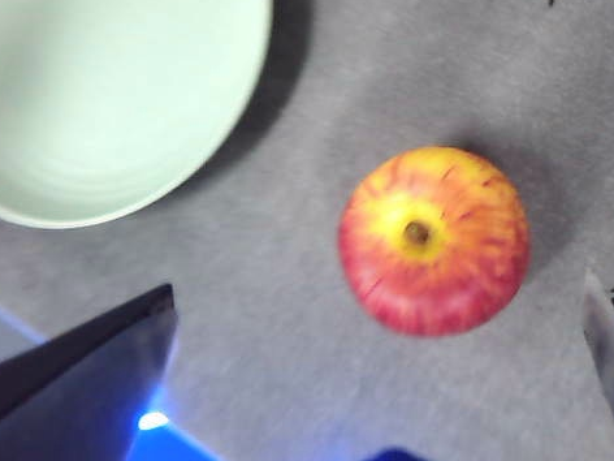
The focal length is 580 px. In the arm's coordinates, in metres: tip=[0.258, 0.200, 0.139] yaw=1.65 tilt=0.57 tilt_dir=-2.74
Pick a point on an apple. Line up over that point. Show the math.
Apple: at (432, 229)
Going straight down, the gripper lands at: (424, 297)
Gap right in the picture: about 0.003 m
Gap up in the picture: about 0.023 m
Picture right, in the arm's axes = (cos(yaw), sin(yaw)) = (cos(1.65), sin(1.65)) = (-0.079, 0.997)
Picture up, in the arm's axes = (-sin(yaw), cos(yaw)) = (-0.997, -0.079)
Move = gap right * picture right + gap up * picture up = 0.003 * (-0.079, 0.997) + 0.023 * (-0.997, -0.079) = (-0.023, 0.001) m
New position = tip + move = (0.258, 0.200) + (-0.023, 0.001) = (0.235, 0.201) m
Length of the move = sqrt((-0.023)^2 + 0.001^2) = 0.023 m
Lined up before the move (within 0.02 m)? 0.023 >= 0.02, so no
